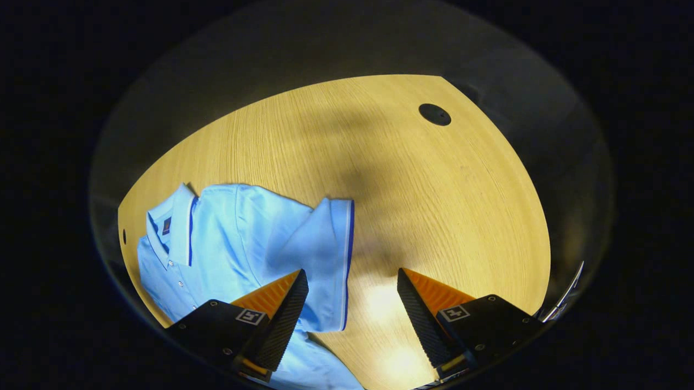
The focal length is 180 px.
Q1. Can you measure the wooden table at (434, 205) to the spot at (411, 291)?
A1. about 10.2 cm

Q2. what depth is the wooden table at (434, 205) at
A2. about 16.5 cm

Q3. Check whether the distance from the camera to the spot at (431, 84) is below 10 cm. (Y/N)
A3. N

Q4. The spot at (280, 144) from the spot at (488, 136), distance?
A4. about 31.2 cm

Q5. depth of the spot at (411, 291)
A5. about 9.9 cm

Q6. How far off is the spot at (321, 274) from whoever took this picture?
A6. about 14.5 cm

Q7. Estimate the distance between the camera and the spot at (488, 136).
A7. about 20.0 cm

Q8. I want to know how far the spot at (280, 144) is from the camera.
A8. about 19.6 cm

